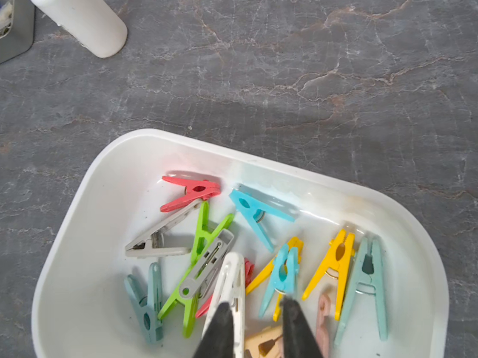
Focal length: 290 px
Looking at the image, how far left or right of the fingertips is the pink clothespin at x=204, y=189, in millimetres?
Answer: left 43 millimetres
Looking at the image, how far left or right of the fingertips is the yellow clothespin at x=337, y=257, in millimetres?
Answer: right 60 millimetres
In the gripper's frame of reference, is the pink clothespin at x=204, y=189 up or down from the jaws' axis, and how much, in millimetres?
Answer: down 48 millimetres
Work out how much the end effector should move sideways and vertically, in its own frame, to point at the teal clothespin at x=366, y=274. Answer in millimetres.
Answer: right 77 millimetres / down 66 millimetres
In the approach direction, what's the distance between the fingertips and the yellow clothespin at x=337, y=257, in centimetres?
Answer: approx. 9.2 centimetres
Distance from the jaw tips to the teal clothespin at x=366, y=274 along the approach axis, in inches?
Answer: approx. 3.2 inches
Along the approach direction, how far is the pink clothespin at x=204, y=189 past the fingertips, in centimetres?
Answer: approx. 15.2 centimetres
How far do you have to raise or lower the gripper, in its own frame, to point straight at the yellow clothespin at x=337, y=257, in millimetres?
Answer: down 64 millimetres
